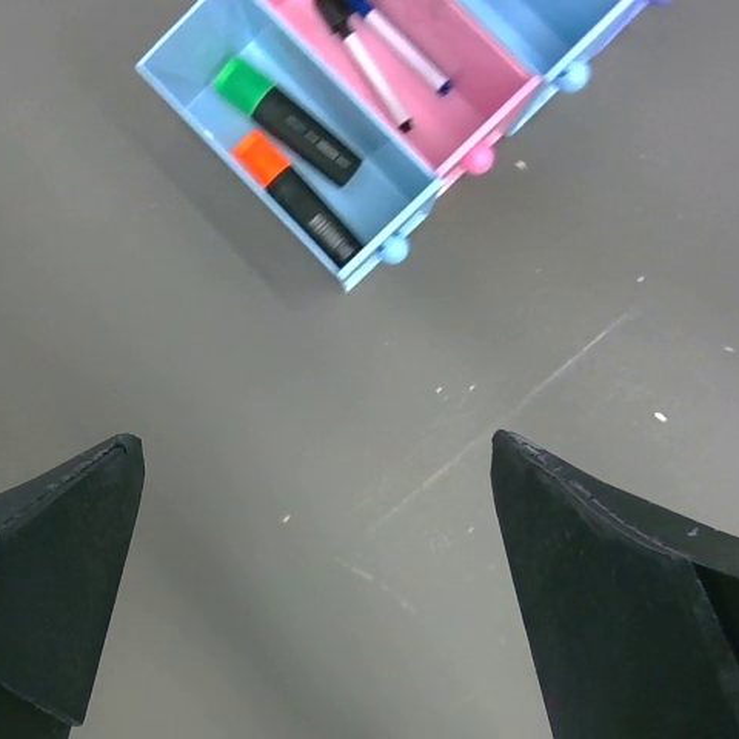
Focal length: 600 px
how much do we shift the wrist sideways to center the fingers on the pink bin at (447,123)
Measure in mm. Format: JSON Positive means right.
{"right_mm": 86}
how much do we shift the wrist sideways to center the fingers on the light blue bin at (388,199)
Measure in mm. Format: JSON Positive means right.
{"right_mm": 48}
